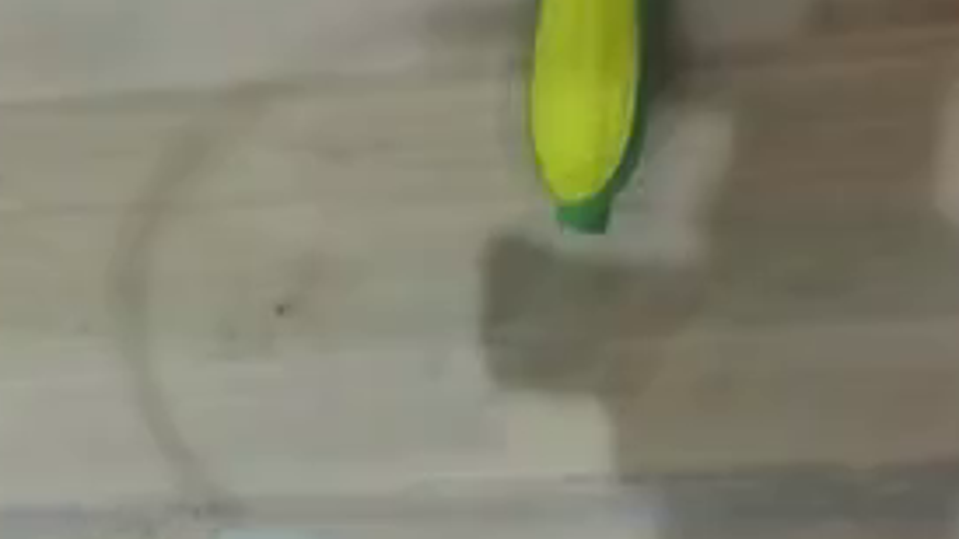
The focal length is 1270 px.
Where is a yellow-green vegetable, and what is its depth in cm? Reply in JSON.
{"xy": [589, 68], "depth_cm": 36.4}
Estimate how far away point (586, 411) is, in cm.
41.9
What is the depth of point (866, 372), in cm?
40.9
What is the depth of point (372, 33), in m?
0.40
